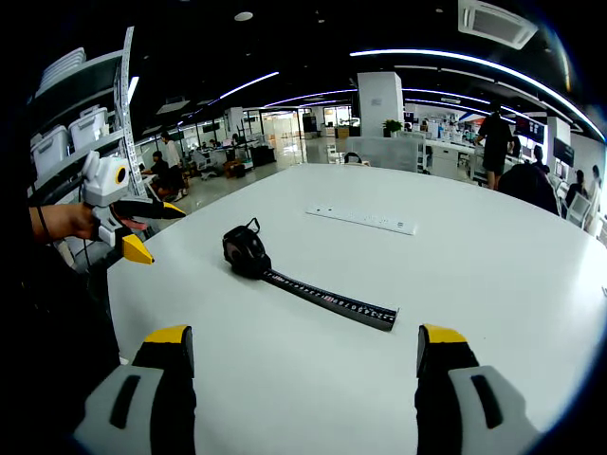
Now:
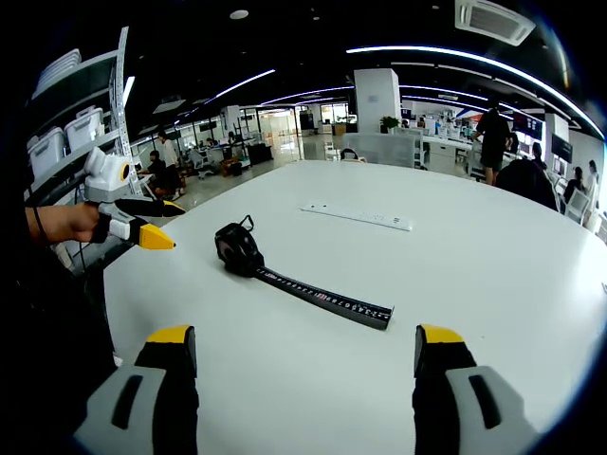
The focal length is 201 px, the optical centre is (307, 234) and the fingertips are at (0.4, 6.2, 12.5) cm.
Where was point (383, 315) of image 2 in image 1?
[389, 317]
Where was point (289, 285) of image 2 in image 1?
[297, 288]
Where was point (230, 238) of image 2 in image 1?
[238, 240]
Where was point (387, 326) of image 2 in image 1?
[392, 327]
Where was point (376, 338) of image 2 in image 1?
[380, 339]
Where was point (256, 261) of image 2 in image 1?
[264, 263]
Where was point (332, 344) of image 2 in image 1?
[338, 345]
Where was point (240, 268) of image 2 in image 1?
[247, 270]
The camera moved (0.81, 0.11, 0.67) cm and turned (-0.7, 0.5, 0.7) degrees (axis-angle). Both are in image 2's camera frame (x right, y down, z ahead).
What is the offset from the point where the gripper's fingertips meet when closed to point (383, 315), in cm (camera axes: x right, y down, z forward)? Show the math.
In image 1: (389, 317)
Lens distortion: too large to triangulate
Estimated depth ≈ 22.9 cm
Right of the camera ≈ 9.8 cm
Down from the camera ≈ 10.5 cm
Offset = (right, down, depth) - fingertips = (9.8, 10.5, 22.9) - (0.4, 6.2, 12.5) = (9.4, 4.3, 10.4) cm
If I closed now, would that point be between the fingertips? no
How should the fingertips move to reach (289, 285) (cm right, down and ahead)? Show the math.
In image 1: (297, 288)
Lens distortion: small
Corrected for the turn = (297, 288) rotated by (0.7, -0.5, -0.7) degrees = (296, 286)
Parallax in x = 296 - 289 = 7 px, too small to triangulate
Estimated depth ≈ 30.5 cm
Right of the camera ≈ -2.7 cm
Down from the camera ≈ 8.1 cm
Offset = (right, down, depth) - fingertips = (-2.7, 8.1, 30.5) - (0.4, 6.2, 12.5) = (-3.1, 1.9, 18.0) cm
If I closed now, would that point be between the fingertips? no
